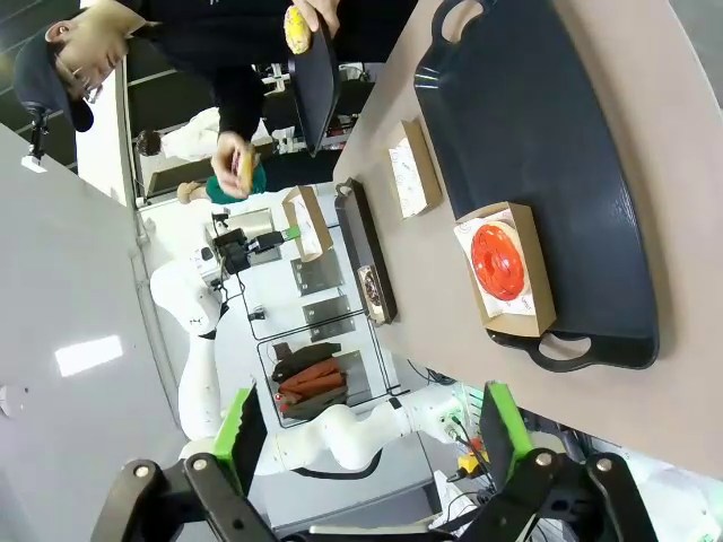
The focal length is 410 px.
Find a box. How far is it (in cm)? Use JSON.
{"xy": [302, 209], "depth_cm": 80.8}
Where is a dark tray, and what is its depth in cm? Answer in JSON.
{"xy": [511, 107], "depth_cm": 38.4}
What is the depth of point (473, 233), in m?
0.48
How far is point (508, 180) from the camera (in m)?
0.43
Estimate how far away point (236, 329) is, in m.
4.36
